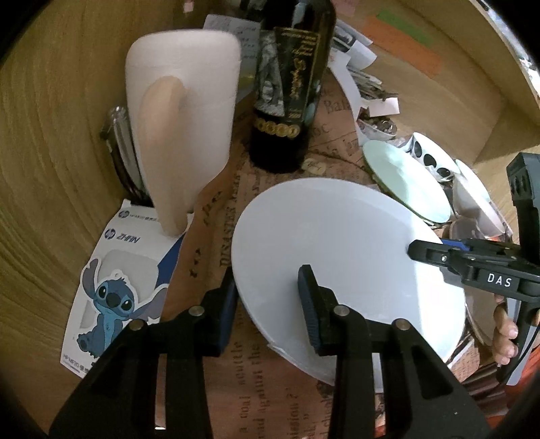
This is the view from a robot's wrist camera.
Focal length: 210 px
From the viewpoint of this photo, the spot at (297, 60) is 14 centimeters away.
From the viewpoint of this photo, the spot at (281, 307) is 10 centimeters away.
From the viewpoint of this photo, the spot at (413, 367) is 4 centimeters away.
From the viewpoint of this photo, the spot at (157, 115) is 7 centimeters away.
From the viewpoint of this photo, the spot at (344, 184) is 19 centimeters away.
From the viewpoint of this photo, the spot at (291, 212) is 16 centimeters away.
